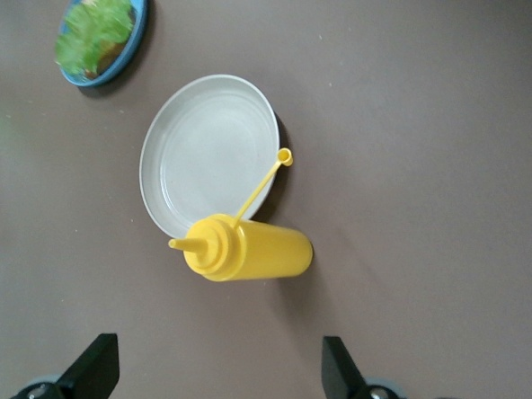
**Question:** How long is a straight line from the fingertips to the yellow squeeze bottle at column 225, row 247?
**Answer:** 2.8 inches.

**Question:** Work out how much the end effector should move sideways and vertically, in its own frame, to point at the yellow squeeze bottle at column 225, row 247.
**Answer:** Left: 0.1 inches; up: 1.3 inches.

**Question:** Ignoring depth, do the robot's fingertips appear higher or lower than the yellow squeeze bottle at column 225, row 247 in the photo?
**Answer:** Lower.

